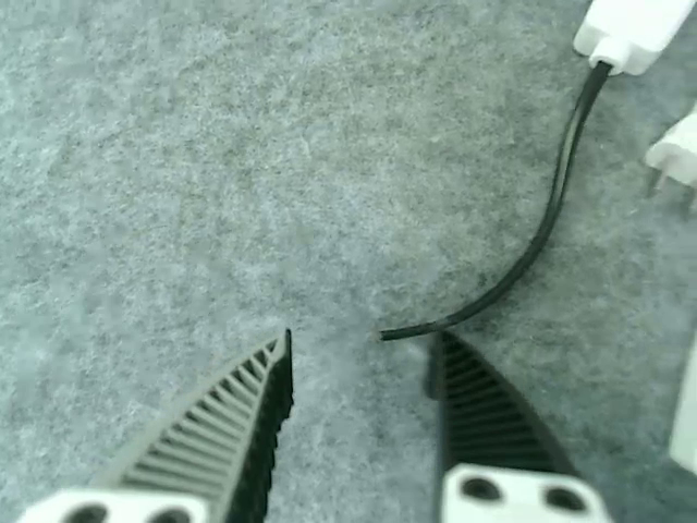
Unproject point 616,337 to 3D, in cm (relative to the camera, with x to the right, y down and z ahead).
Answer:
(8.7, 2.4, 15.9)

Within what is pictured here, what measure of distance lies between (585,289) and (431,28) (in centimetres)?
11.3

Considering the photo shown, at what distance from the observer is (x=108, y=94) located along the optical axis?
0.202m

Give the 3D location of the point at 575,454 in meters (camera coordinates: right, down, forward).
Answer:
(0.071, 0.060, 0.153)

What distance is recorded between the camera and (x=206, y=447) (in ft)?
0.284

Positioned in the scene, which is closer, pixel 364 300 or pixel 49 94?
pixel 364 300

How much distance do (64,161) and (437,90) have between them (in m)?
0.149

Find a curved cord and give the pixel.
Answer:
[550,220]

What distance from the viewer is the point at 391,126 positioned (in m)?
0.184

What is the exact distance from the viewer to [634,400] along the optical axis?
154mm

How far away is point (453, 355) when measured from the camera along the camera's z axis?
11.9 centimetres

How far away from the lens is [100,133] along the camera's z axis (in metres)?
0.198

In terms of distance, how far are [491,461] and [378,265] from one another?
9.5cm

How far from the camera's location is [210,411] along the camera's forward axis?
3.82 inches

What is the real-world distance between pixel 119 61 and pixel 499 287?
176 millimetres

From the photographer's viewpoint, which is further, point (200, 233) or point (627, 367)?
point (200, 233)

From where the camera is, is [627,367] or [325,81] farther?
[325,81]

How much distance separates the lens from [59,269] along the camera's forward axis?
0.614ft
